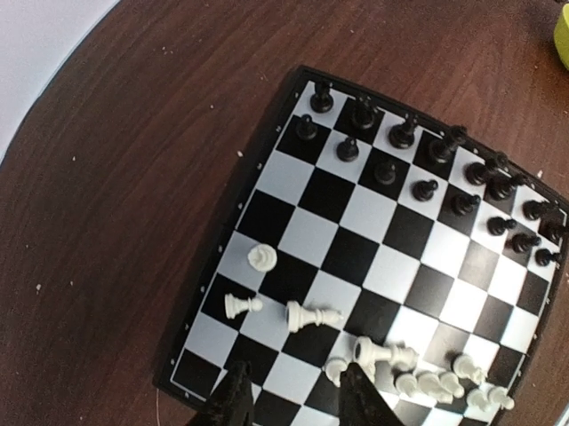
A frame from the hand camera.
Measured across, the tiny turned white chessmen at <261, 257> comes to two centimetres.
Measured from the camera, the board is nineteen centimetres away.
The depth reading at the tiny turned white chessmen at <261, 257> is twenty centimetres.
